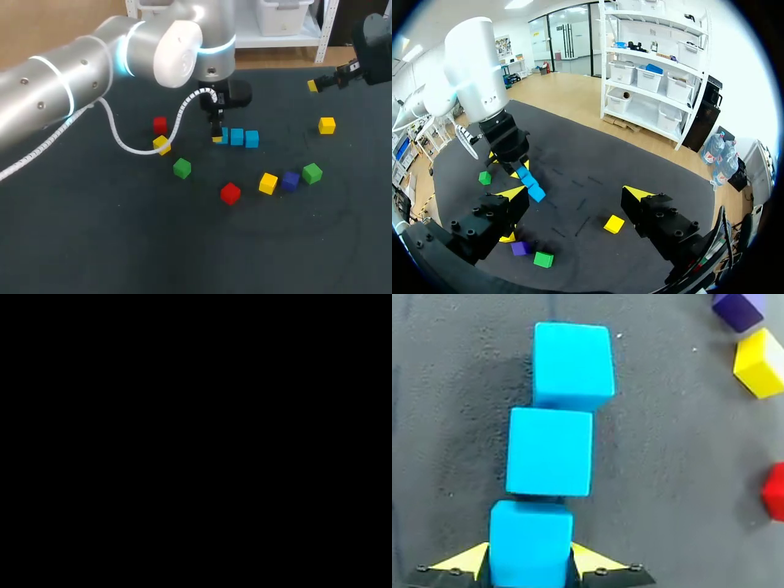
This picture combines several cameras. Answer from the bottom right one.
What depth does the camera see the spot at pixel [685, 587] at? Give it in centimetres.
13.0 centimetres
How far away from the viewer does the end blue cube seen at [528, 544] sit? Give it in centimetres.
8.7 centimetres
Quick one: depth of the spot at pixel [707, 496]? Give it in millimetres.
138 millimetres
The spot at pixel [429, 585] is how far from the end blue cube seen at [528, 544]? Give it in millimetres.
39 millimetres
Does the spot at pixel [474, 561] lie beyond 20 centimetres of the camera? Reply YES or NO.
NO
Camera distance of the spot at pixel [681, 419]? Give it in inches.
5.4 inches
